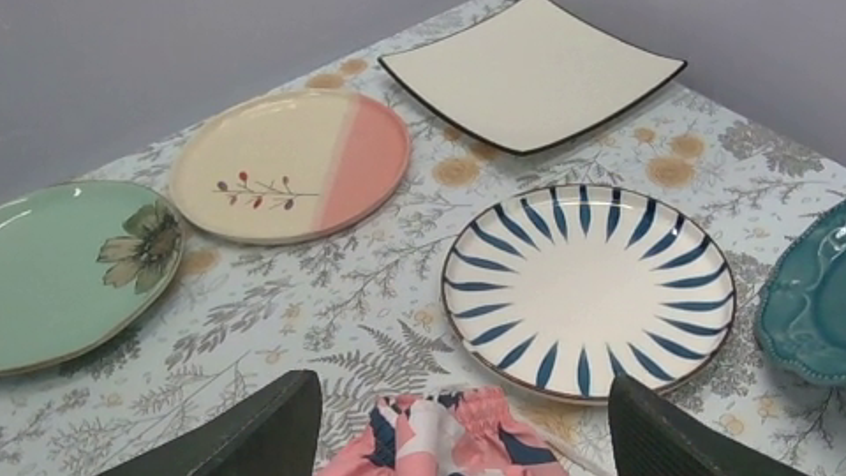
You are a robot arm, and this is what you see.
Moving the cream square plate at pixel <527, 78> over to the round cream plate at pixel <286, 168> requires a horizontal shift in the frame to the left.
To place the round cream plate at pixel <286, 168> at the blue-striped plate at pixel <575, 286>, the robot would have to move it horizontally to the right in the image.
